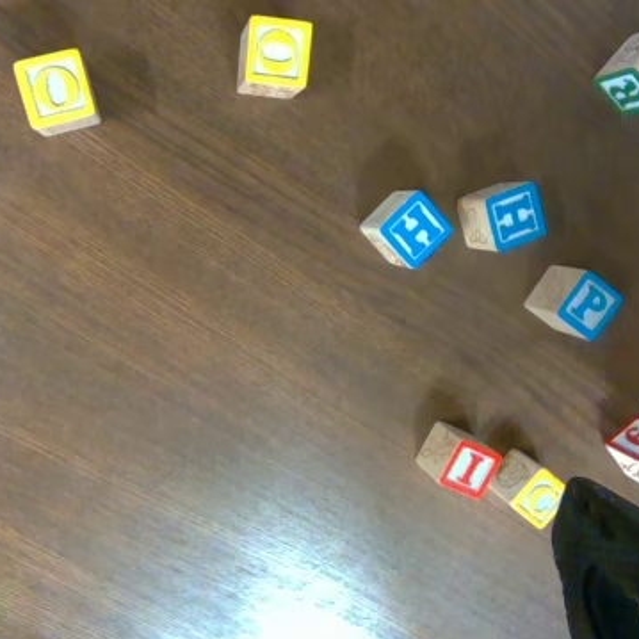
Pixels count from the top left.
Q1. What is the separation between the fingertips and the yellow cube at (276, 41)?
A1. About 24.2 cm.

